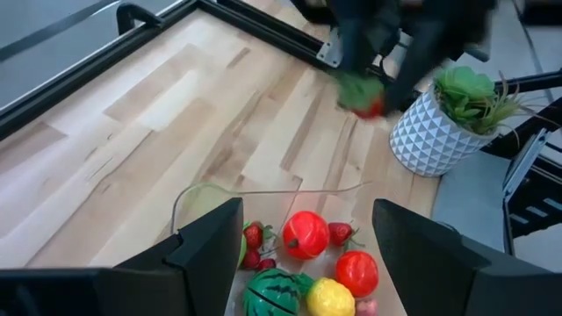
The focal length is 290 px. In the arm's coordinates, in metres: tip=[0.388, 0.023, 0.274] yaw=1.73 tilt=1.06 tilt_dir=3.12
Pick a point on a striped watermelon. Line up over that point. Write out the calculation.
Striped watermelon: pixel (272, 295)
Where the gripper would land: below the picture
Error right in the picture: about 0.041 m
Error up in the picture: about 0.021 m
Picture right, in the arm's axes = (cos(yaw), sin(yaw)) = (cos(1.73), sin(1.73)) = (-0.159, 0.987)
Picture up, in the arm's axes = (-sin(yaw), cos(yaw)) = (-0.987, -0.159)
Move = error right * picture right + error up * picture up = 0.041 * (-0.159, 0.987) + 0.021 * (-0.987, -0.159) = (-0.027, 0.037) m
Target = tip + move = (0.388, 0.023) + (-0.027, 0.037) = (0.361, 0.060) m
Distance to move = sqrt((-0.027)^2 + 0.037^2) = 0.046 m
Lined up before moving (within 0.02 m)? 0.046 >= 0.02, so no
